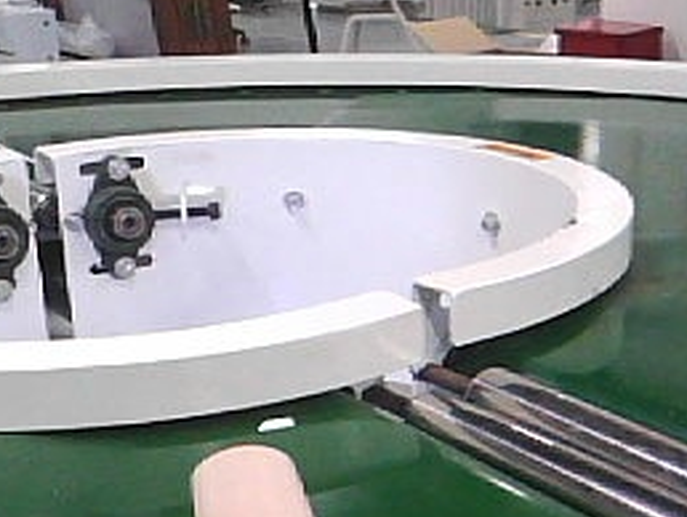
Prompt: Which is nearer in depth, the surface at [206, 313] or the surface at [390, 459]?
Response: The nearer one is the surface at [390, 459].

Prompt: how far behind the surface at [206, 153], depth-wise, is the surface at [46, 19] (centimetres)?
Response: Around 93.3 cm, I think.

Prompt: What's the distance to the surface at [485, 462] from the camera position (centimetres)?
Response: 60.5 cm, roughly.

Prompt: Need the farther of the surface at [512, 233] and the surface at [400, 449] from the camera.
Response: The surface at [512, 233] is deeper.

Prompt: Taking depth into account, what's the distance between the surface at [46, 19] and the surface at [206, 313] (centimetres)?
Response: 106.9 cm

